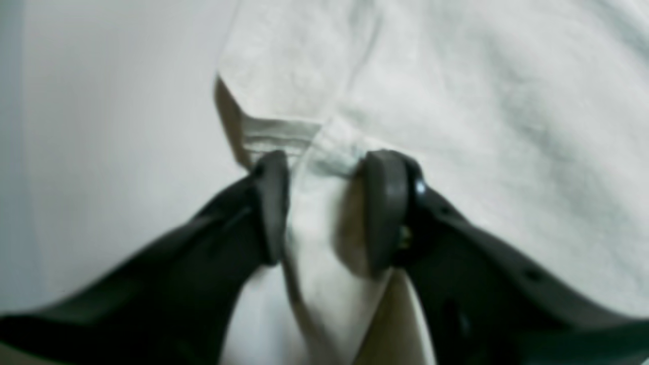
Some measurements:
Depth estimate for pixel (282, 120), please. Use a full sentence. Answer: By my estimate, pixel (282, 120) is 0.112 meters from the camera.
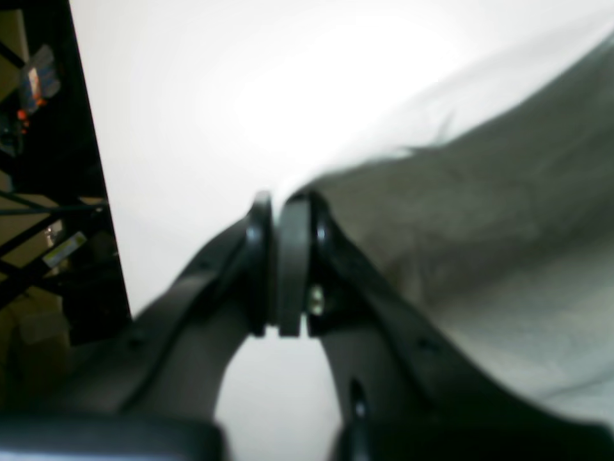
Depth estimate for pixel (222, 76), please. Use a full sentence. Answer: By my estimate, pixel (222, 76) is 0.301 meters from the camera.
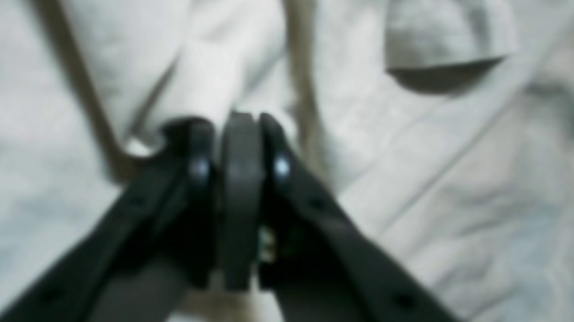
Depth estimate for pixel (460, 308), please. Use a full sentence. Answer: By my estimate, pixel (460, 308) is 0.201 meters from the camera.
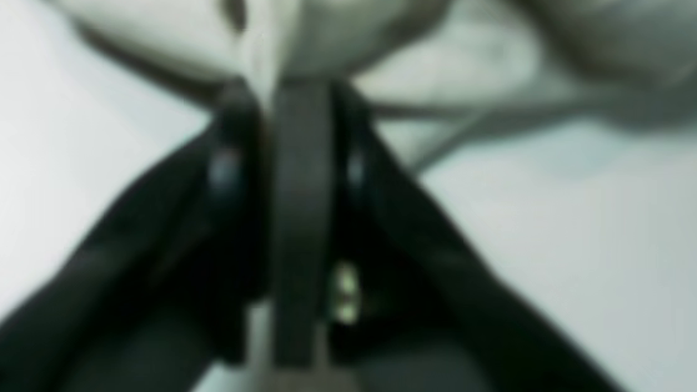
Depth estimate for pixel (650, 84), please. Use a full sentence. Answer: By my estimate, pixel (650, 84) is 0.135 meters from the camera.
